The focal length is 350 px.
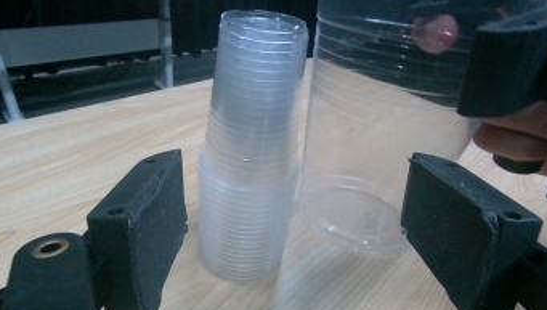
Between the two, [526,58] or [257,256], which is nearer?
[526,58]

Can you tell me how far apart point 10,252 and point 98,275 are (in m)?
0.263

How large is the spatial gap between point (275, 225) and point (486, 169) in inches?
13.93

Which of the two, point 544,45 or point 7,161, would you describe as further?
point 7,161

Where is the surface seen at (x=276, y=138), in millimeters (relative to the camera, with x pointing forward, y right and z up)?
(210, 2, 10)

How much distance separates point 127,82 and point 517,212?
2.127 m

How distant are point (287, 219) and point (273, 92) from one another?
0.105 meters

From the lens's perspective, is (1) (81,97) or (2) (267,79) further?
(1) (81,97)

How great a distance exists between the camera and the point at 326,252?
30.2 centimetres

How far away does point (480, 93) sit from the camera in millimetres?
90

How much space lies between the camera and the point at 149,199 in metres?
0.075

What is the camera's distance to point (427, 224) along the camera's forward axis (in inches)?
3.50

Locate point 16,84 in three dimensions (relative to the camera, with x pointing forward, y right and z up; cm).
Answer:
(178.3, -134.6, 37.0)

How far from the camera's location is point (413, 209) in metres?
0.096

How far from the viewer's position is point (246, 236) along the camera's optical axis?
9.30 inches

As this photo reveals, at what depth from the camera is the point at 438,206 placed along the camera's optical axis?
0.278ft

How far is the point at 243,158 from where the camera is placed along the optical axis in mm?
210
